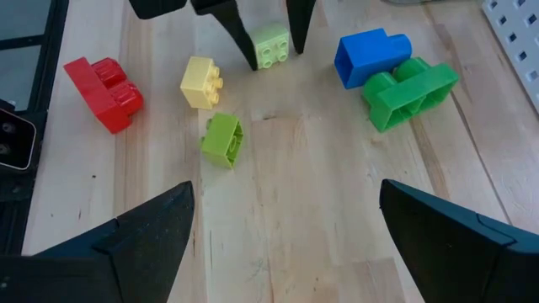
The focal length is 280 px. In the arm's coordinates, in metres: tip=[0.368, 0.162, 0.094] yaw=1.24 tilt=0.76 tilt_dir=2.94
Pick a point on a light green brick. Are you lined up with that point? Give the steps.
Light green brick: pixel (270, 37)
Spot straight below the gripper: (300, 227)
Offset right in the image ≈ -0.018 m
Offset up in the image ≈ 0.151 m
Image right, in the arm's axes = (cos(yaw), sin(yaw)) = (cos(1.24), sin(1.24)) = (0.325, 0.946)
Image up, in the arm's axes = (-sin(yaw), cos(yaw)) = (-0.946, 0.325)
Move = offset right × image right + offset up × image up = -0.018 × (0.325, 0.946) + 0.151 × (-0.946, 0.325) = (-0.149, 0.032) m
Goal = tip + move = (0.368, 0.162) + (-0.149, 0.032) = (0.219, 0.194) m
Distance to move = √((-0.149)² + 0.032²) = 0.152 m
Lined up (within 0.02 m)? 0.152 ≥ 0.02, so no
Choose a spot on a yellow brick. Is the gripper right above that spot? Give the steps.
Yellow brick: pixel (200, 81)
Spot straight below the gripper: (300, 227)
Offset right in the image ≈ -0.074 m
Offset up in the image ≈ 0.110 m
Image right, in the arm's axes = (cos(yaw), sin(yaw)) = (cos(1.24), sin(1.24)) = (0.325, 0.946)
Image up, in the arm's axes = (-sin(yaw), cos(yaw)) = (-0.946, 0.325)
Move = offset right × image right + offset up × image up = -0.074 × (0.325, 0.946) + 0.110 × (-0.946, 0.325) = (-0.128, -0.034) m
Goal = tip + move = (0.368, 0.162) + (-0.128, -0.034) = (0.240, 0.128) m
Distance to move = √((-0.128)² + (-0.034)²) = 0.132 m
Lined up (within 0.02 m)? 0.132 ≥ 0.02, so no
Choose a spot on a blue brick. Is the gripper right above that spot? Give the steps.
Blue brick: pixel (371, 53)
Spot straight below the gripper: (300, 227)
Offset right in the image ≈ 0.064 m
Offset up in the image ≈ 0.132 m
Image right, in the arm's axes = (cos(yaw), sin(yaw)) = (cos(1.24), sin(1.24)) = (0.325, 0.946)
Image up, in the arm's axes = (-sin(yaw), cos(yaw)) = (-0.946, 0.325)
Move = offset right × image right + offset up × image up = 0.064 × (0.325, 0.946) + 0.132 × (-0.946, 0.325) = (-0.104, 0.103) m
Goal = tip + move = (0.368, 0.162) + (-0.104, 0.103) = (0.264, 0.265) m
Distance to move = √((-0.104)² + 0.103²) = 0.146 m
Lined up (within 0.02 m)? 0.146 ≥ 0.02, so no
